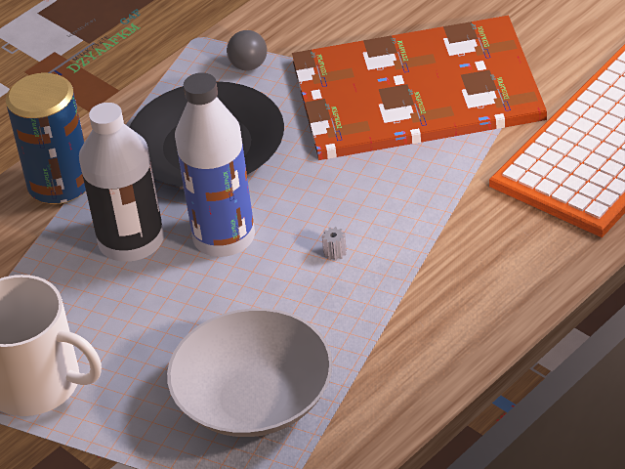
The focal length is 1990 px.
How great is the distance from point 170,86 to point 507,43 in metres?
0.358

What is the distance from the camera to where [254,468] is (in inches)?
67.96

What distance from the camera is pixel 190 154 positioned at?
183.0 cm

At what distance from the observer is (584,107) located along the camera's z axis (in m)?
2.004

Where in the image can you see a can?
(47, 137)

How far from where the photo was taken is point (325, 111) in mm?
2038

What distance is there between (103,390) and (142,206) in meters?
0.187

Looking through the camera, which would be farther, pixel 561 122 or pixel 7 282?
pixel 561 122

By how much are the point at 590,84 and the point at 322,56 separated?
0.284m

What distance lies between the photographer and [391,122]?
6.620 feet

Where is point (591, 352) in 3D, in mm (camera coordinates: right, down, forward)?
(204, 86, 1459)

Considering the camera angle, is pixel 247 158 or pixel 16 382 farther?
pixel 247 158

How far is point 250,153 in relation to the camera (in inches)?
79.15

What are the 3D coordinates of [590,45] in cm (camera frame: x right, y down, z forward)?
(29.3, -19.9, 210.0)

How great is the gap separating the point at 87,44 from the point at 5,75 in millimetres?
148

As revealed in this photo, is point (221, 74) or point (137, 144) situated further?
point (221, 74)

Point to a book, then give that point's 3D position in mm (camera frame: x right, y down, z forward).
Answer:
(417, 87), at (108, -152, 2054)

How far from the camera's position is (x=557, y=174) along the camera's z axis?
6.357ft

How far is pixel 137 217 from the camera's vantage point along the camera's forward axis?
188.8 cm
